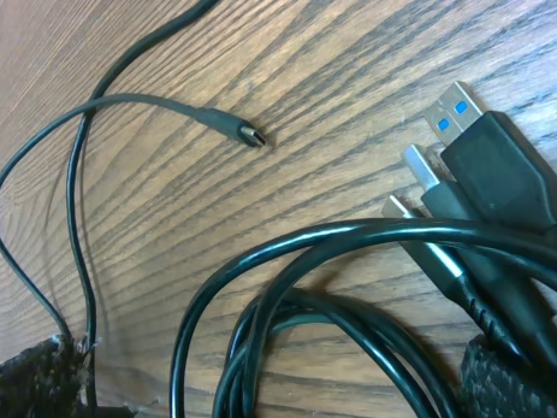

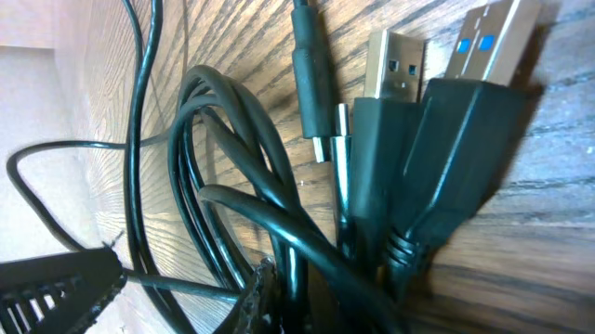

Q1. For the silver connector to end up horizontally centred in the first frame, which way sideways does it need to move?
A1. left

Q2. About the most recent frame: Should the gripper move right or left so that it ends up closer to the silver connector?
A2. right

